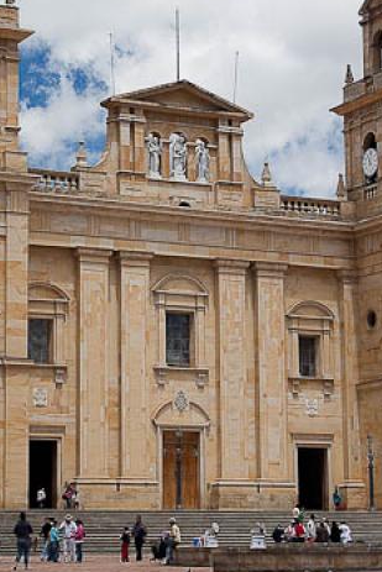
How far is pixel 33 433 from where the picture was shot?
4771 centimetres

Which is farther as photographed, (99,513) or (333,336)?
(333,336)

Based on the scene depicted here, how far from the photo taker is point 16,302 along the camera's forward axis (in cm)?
4619

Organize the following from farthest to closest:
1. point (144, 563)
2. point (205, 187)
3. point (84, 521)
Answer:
1. point (205, 187)
2. point (84, 521)
3. point (144, 563)

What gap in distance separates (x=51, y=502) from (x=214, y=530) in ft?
25.9

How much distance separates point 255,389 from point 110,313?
5.65m

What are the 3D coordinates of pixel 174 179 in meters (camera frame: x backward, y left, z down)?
(-51.30, 0.53, -3.51)

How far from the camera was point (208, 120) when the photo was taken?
171ft

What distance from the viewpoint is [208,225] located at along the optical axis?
51.2 meters

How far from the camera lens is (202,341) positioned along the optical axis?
50.9 meters

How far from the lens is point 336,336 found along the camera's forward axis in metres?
53.3

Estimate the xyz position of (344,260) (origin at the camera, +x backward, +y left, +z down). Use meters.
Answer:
(-53.87, -5.31, -0.90)

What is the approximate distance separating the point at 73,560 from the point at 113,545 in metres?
5.45

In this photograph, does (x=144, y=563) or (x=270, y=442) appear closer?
(x=144, y=563)

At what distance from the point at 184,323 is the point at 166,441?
159 inches

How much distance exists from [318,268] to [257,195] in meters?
3.30

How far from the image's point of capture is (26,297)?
46.5 m

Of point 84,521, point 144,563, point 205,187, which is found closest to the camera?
point 144,563

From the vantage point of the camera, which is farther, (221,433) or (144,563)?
(221,433)

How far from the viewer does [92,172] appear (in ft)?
164

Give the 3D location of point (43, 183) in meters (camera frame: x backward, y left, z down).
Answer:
(-49.18, 4.66, -3.25)

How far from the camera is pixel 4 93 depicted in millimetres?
47417

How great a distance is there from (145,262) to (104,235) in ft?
5.35
